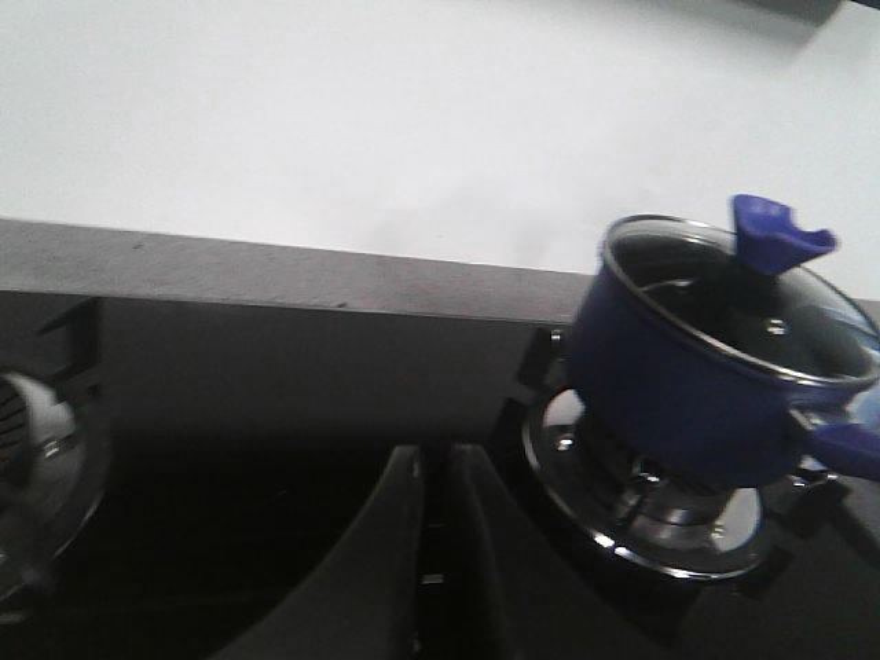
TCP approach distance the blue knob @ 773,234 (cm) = 24
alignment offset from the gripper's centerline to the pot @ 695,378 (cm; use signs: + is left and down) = [-13, 8]
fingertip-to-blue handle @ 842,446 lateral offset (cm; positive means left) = -19
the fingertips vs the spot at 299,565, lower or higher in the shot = higher
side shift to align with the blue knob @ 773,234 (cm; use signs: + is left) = -18
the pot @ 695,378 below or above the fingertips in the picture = above
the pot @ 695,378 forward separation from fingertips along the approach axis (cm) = 21
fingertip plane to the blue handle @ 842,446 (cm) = 17
